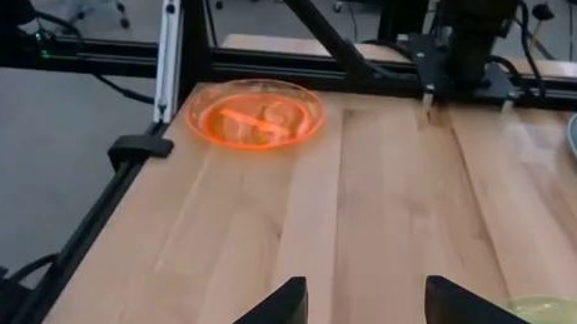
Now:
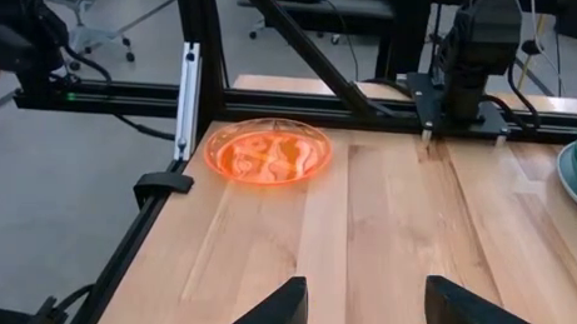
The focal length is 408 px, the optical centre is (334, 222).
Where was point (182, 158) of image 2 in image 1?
[162, 120]
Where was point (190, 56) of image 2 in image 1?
[170, 8]
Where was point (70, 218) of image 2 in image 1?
[63, 189]
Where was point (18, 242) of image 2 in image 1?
[10, 212]
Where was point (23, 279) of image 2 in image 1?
[15, 250]
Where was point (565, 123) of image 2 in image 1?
[576, 88]
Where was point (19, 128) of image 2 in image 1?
[9, 96]
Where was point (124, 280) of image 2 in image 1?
[92, 250]
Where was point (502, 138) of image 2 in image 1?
[509, 103]
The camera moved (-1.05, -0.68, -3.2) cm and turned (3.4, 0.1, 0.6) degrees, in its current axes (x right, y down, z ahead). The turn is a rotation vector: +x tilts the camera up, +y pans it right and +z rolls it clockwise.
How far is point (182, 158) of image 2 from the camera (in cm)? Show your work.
Same point in image 1: (162, 120)
Lens distortion: small
Without the rotation = (162, 120) rotated by (-3.4, -0.1, -0.6) degrees = (162, 147)
Shift in x = 162 − 182 = -20 px
Pixels from centre = 162 − 334 = -172 px
Depth = (focal length × move right − pixels from centre × move ahead) / shift = (408 × (-1.05) − (-172) × (-3.2)) / (-20) = (-428.4 − 550.4) / (-20) = -978.8 / (-20) = 48.9 cm
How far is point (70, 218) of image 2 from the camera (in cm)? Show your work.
Same point in image 1: (63, 189)
Lens distortion: small
Without the rotation = (63, 189) rotated by (-3.4, -0.1, -0.6) degrees = (63, 216)
Shift in x = 63 − 70 = -7 px, too small to triangulate
Depth by eye ≈ 158.4 cm
